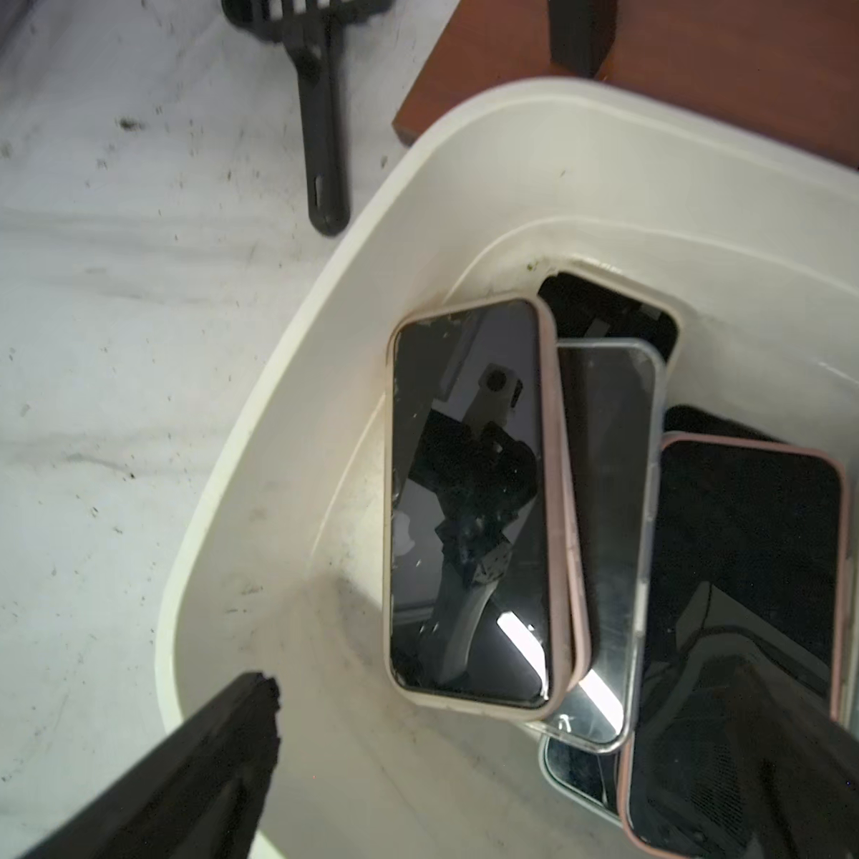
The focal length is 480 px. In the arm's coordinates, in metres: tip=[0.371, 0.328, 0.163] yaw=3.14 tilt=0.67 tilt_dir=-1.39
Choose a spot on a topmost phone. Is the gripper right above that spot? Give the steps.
Topmost phone: pixel (467, 505)
Going straight down, the gripper lands at: (538, 610)
Offset right in the image ≈ -0.031 m
Offset up in the image ≈ 0.040 m
Image right, in the arm's axes = (cos(yaw), sin(yaw)) = (cos(3.14), sin(3.14)) = (-1.000, 0.002)
Image up, in the arm's axes = (-sin(yaw), cos(yaw)) = (-0.002, -1.000)
Move = offset right * image right + offset up * image up = -0.031 * (-1.000, 0.002) + 0.040 * (-0.002, -1.000) = (0.031, -0.040) m
New position = tip + move = (0.371, 0.328) + (0.031, -0.040) = (0.402, 0.288) m
Length of the move = sqrt(0.031^2 + (-0.040)^2) = 0.051 m
Lined up (within 0.02 m)? 0.051 >= 0.02, so no
